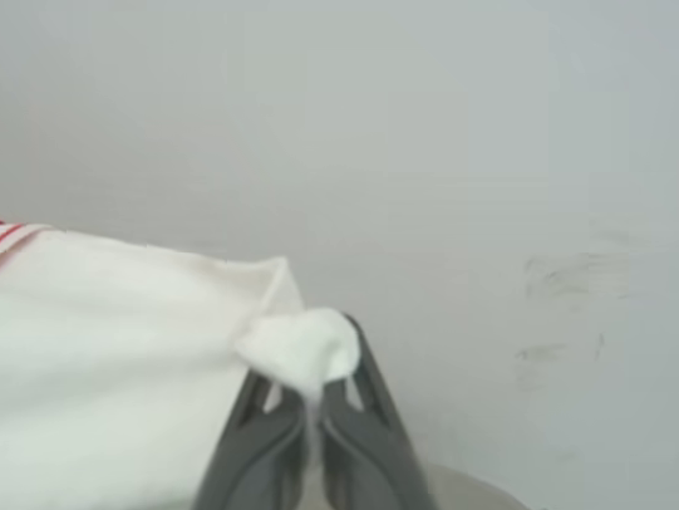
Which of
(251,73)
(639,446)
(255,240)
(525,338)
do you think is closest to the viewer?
(251,73)

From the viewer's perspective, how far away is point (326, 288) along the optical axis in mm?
558

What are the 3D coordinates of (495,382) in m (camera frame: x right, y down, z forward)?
(0.159, 0.130, 0.632)

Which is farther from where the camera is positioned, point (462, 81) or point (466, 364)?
point (466, 364)

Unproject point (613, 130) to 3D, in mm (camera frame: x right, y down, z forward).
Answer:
(203, -93, 475)

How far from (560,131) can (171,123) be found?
29.2 cm

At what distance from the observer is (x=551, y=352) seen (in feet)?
2.00

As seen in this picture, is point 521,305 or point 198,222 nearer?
point 198,222

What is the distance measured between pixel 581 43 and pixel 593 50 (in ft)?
0.03

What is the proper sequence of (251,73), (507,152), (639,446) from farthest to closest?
(639,446) > (507,152) > (251,73)

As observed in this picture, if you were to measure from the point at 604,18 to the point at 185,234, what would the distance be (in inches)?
13.82

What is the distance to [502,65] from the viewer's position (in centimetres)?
44.6

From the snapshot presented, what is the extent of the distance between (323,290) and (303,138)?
14.8cm

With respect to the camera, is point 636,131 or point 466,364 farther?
point 466,364

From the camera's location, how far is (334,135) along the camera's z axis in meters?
0.47

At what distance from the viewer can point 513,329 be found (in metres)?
0.59

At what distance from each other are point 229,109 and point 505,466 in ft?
1.70

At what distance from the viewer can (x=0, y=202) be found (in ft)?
1.64

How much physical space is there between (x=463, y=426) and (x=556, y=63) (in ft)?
1.29

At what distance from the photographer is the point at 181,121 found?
46.3 centimetres

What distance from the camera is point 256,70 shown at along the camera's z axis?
0.44m

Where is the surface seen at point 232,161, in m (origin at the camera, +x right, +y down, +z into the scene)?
(-0.084, -0.074, 0.484)

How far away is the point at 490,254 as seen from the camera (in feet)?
1.77
